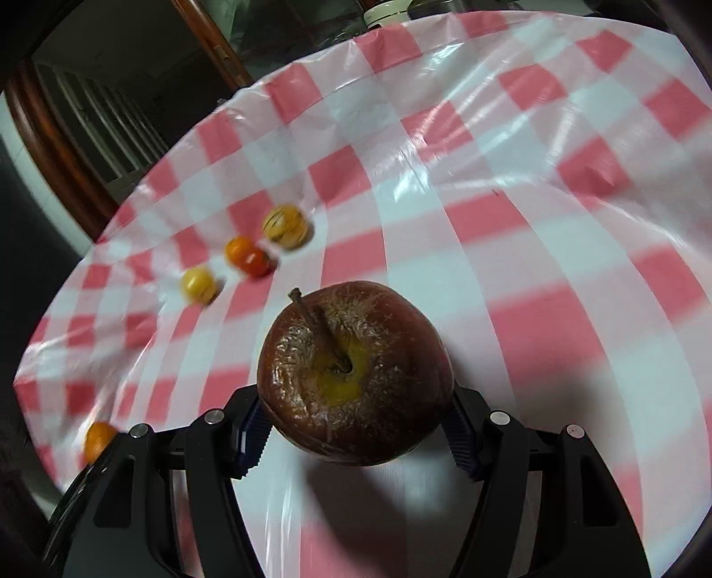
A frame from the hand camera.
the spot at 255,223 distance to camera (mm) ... 303
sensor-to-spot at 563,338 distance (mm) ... 112
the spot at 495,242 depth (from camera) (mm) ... 171
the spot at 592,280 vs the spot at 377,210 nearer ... spot at 592,280
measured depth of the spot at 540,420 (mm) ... 94
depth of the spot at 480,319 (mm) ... 142
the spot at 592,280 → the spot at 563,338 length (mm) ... 47
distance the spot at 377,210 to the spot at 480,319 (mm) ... 156
